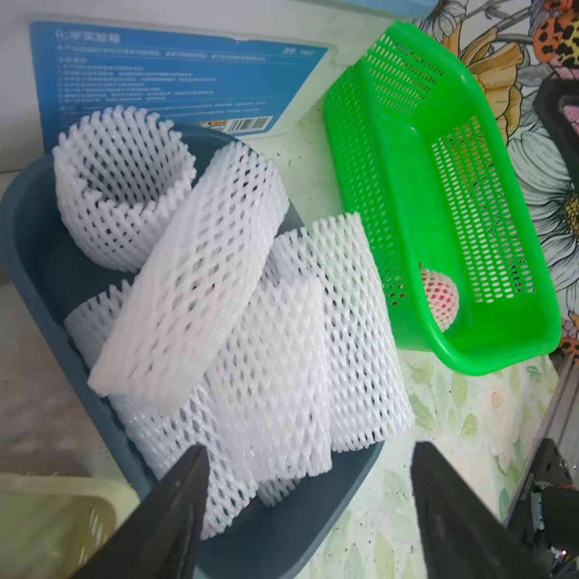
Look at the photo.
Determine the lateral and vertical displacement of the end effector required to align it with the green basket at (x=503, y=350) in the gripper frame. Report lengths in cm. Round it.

The sideways and vertical offset from the gripper's axis to the green basket at (x=503, y=350) is 18 cm to the right and 11 cm down.

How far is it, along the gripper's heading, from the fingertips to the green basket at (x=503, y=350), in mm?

Approx. 184 mm.

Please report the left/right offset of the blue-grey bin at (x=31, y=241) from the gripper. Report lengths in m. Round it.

Roughly 0.15 m to the left for the blue-grey bin at (x=31, y=241).

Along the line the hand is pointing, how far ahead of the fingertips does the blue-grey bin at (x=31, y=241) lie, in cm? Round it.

Estimated 10 cm.

